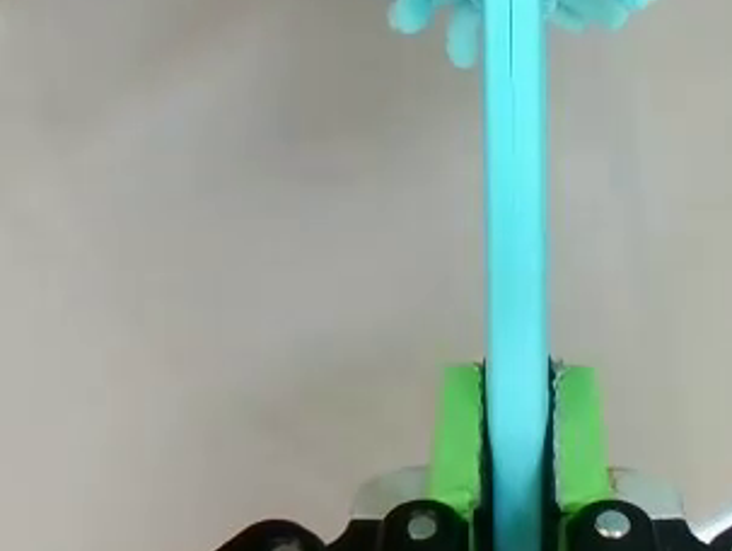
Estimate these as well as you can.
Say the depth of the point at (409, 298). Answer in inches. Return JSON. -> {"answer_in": 17.1}
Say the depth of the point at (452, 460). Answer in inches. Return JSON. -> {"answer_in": 4.9}
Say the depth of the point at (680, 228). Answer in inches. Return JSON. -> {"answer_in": 17.3}
